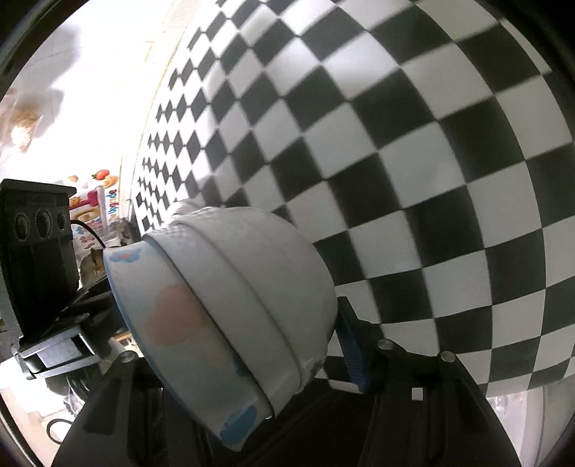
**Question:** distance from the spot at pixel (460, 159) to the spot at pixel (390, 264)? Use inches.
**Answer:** 3.2 inches

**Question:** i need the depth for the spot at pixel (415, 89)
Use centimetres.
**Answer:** 8.7 centimetres

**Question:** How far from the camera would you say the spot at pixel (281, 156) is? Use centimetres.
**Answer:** 16.8 centimetres

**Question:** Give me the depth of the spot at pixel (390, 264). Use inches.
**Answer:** 5.3 inches

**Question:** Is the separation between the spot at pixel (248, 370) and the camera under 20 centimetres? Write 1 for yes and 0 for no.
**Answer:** 1

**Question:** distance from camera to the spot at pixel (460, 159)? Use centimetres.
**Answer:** 8.6 centimetres

